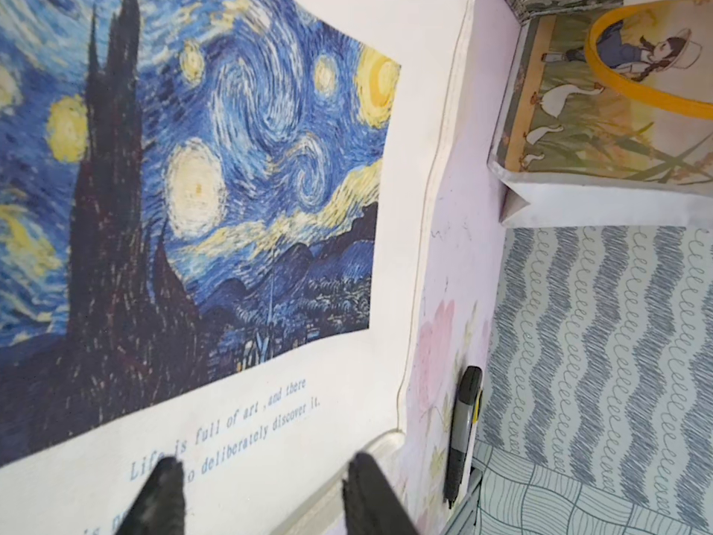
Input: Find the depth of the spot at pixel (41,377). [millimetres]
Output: 114
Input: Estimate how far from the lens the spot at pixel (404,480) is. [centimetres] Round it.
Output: 48
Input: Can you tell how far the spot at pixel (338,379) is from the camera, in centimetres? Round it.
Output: 27
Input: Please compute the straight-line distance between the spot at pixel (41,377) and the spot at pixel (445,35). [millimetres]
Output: 282
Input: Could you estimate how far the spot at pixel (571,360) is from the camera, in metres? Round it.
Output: 0.78
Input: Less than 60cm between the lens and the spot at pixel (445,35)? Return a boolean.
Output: true
